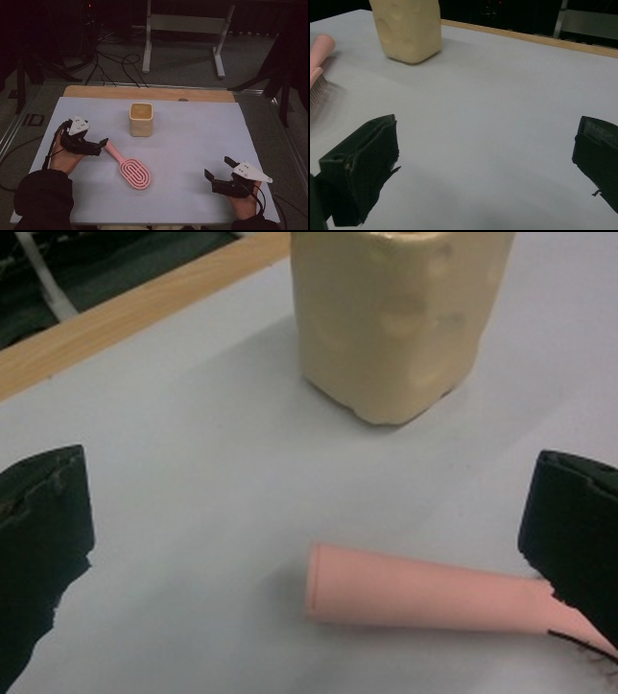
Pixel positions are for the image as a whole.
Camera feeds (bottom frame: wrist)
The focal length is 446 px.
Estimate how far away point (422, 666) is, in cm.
17.4
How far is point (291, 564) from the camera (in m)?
0.207
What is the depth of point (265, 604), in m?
0.196
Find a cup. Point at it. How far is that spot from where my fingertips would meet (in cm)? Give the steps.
Where the fingertips would meet: at (301, 478), depth: about 11.4 cm
Cup: at (393, 304), depth: about 18.5 cm
Ahead = object depth - fingertip depth = 18.5 - 11.4 = 7.1 cm
Right of the fingertips: about 4.5 cm
Down from the fingertips: about -6.8 cm
Distance = sqrt(ahead^2 + right^2 + down^2) = sqrt(7.1^2 + 4.5^2 + (-6.8)^2) = 10.8 cm
